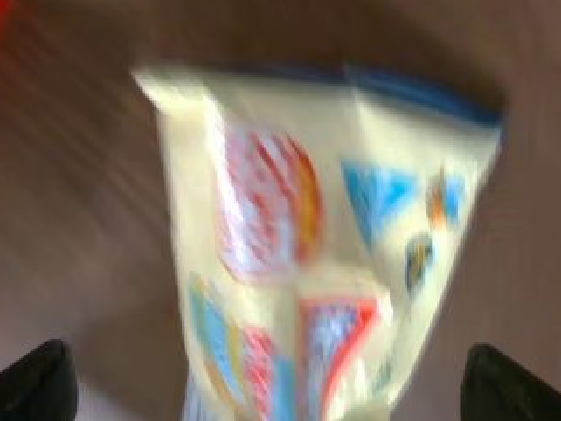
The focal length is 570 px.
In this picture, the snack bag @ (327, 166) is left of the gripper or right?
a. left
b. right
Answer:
b
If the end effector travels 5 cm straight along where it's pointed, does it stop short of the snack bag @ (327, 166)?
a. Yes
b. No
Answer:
a
